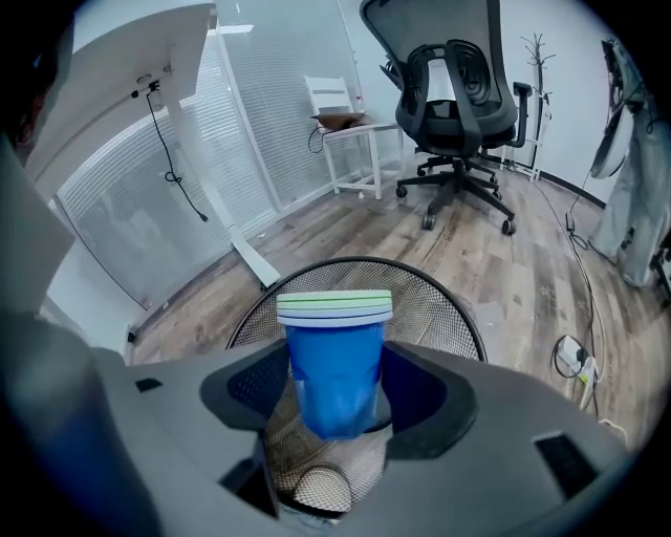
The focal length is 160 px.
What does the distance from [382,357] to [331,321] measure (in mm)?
51

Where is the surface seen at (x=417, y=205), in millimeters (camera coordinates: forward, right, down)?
(799, 457, -312)

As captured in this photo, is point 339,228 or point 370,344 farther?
point 339,228

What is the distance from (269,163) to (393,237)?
0.86 metres

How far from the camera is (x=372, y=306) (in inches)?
3.41

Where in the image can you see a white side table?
(350, 135)

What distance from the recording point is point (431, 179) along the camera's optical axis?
2.441 ft

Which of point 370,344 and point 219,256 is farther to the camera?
point 219,256

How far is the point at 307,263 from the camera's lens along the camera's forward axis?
2.045 feet

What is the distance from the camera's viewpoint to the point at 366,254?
0.59m

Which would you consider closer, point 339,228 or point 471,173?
point 339,228

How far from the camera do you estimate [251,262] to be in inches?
23.33

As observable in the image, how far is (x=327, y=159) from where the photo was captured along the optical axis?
101.5cm

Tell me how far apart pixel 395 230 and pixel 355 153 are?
1083mm

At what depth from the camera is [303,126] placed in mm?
881

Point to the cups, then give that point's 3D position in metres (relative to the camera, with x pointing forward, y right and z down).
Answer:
[332,362], at (0.082, -0.001, 0.058)

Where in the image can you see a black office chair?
[456,94]

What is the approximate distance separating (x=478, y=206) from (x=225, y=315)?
132.8 centimetres

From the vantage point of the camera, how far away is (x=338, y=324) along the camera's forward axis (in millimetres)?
79

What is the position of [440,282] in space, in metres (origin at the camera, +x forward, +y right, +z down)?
(0.426, 0.318, 0.065)
